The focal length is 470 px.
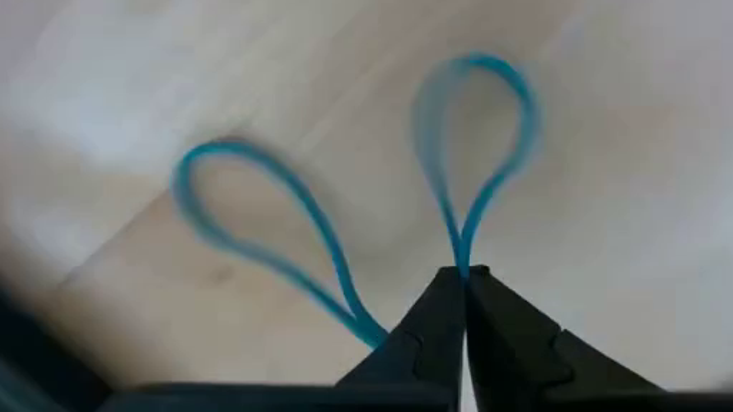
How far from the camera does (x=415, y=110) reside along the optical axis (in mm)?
110

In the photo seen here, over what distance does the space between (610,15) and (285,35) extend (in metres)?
0.071

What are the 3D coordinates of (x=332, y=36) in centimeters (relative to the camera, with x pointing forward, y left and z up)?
(10.6, 0.7, 3.8)

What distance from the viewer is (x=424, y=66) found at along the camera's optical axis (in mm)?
105

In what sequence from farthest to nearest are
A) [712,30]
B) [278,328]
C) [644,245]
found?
[278,328]
[644,245]
[712,30]

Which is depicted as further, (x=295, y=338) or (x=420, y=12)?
(x=295, y=338)

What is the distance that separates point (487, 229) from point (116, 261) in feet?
0.368

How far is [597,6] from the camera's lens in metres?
0.093

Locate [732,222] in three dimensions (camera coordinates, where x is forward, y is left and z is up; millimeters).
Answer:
(107, -91, -4)

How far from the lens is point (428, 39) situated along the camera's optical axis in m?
0.102

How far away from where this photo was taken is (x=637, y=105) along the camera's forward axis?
0.327 ft

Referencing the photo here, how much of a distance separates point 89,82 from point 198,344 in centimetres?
8.6

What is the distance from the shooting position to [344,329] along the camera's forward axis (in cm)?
14.5

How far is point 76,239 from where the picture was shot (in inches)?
5.79

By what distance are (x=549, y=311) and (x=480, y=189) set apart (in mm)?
43

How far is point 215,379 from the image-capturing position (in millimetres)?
165

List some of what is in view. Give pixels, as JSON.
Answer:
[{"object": "blue rubber band", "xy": [480, 118]}, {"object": "narrow waist", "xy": [461, 263]}]

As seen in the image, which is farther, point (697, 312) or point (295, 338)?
point (295, 338)
